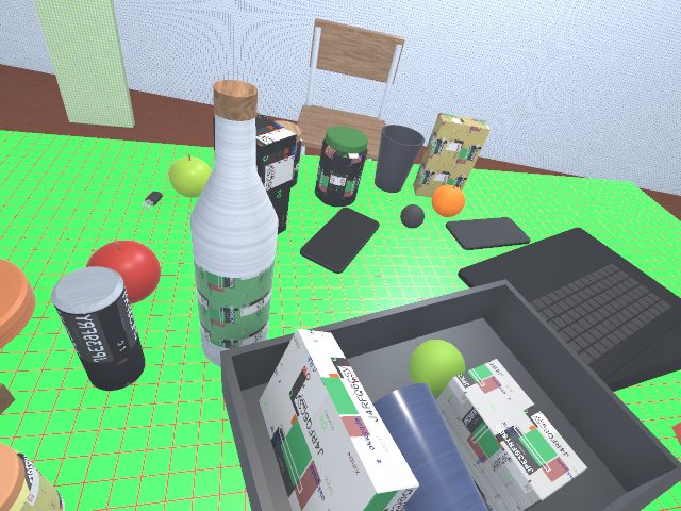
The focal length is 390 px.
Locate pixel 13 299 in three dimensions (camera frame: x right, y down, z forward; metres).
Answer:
(-0.350, 0.047, 0.417)

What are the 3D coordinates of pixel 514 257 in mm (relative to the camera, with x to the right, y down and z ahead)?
(303, 3, 679)

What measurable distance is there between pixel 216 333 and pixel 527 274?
0.507m

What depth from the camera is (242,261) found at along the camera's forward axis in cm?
33.3

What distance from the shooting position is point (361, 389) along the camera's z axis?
335mm

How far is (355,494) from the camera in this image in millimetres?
263

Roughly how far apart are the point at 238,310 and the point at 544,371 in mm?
382

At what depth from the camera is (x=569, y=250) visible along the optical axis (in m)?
0.726

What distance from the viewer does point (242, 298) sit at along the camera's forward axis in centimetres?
36.5

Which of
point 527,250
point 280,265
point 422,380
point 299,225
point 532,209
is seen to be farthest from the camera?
point 532,209

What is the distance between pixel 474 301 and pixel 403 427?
0.756 feet

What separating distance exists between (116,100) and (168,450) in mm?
2486

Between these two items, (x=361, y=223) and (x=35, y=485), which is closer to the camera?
(x=35, y=485)

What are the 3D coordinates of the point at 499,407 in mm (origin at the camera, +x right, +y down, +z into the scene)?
(155, 147, 379)

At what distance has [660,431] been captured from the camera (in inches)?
19.11

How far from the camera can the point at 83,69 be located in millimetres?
2147

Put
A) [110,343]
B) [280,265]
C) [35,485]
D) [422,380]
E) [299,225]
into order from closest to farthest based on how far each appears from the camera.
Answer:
[35,485] → [110,343] → [422,380] → [280,265] → [299,225]

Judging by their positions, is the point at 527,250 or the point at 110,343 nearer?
the point at 110,343

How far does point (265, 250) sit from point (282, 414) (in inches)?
6.00

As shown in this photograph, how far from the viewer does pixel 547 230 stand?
0.787m

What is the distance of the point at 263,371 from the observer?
0.413 meters

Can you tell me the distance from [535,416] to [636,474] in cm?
14.1

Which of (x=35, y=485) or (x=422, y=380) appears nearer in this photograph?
(x=35, y=485)
